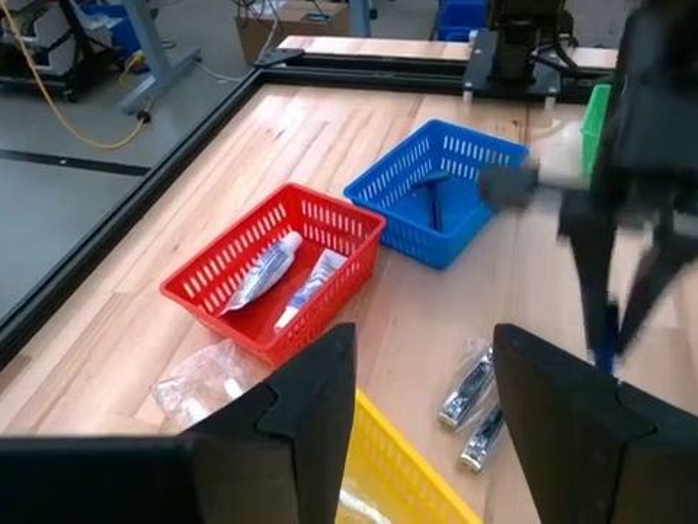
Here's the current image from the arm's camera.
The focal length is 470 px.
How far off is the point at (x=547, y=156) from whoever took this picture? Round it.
~51 centimeters.
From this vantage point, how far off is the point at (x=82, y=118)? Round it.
~253 centimeters.
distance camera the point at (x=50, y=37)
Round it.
~247 centimeters.
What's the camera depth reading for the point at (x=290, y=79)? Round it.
~70 centimeters.
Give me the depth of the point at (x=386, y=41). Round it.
~76 centimeters.
